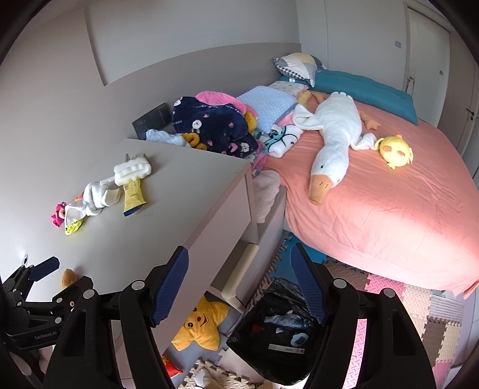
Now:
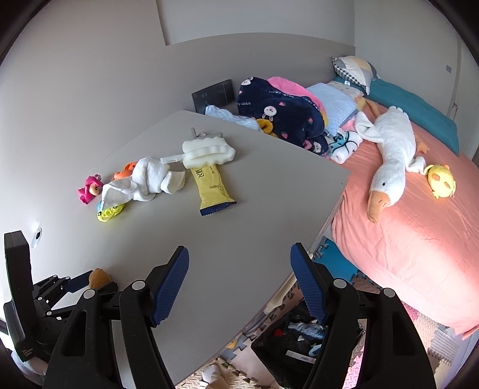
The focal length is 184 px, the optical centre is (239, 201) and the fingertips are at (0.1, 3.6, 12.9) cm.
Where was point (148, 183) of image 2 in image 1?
[93, 201]
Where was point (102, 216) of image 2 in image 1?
[67, 231]
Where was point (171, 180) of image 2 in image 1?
[108, 196]
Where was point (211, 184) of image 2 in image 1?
[132, 193]
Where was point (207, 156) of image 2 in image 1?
[130, 174]
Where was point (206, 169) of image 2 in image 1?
[131, 183]
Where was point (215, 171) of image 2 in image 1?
[136, 184]
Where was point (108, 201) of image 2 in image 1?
[69, 218]
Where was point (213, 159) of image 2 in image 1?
[135, 175]
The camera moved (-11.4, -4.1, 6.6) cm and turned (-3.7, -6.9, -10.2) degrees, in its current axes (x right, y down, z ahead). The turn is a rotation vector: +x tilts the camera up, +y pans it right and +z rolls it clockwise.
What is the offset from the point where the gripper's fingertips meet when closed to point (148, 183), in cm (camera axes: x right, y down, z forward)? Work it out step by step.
Match in image 1: (93, 201)
Lens distortion: too large to triangulate
Estimated depth ≈ 24.6 cm
Right of the camera ≈ -13.4 cm
Down from the camera ≈ -2.6 cm
From the fingertips = (right, down, depth) - fingertips = (-13.4, -2.6, 24.6) - (0.1, 3.6, 12.9) = (-13.5, -6.2, 11.7) cm
If I closed now, would that point be between the fingertips? no
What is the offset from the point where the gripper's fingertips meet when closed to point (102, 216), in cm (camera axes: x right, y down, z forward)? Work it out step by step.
Match in image 1: (67, 231)
Lens distortion: too large to triangulate
Estimated depth ≈ 23.5 cm
Right of the camera ≈ -22.0 cm
Down from the camera ≈ 2.5 cm
From the fingertips = (right, down, depth) - fingertips = (-22.0, 2.5, 23.5) - (0.1, 3.6, 12.9) = (-22.1, -1.1, 10.6) cm
If I closed now, would that point be between the fingertips? no
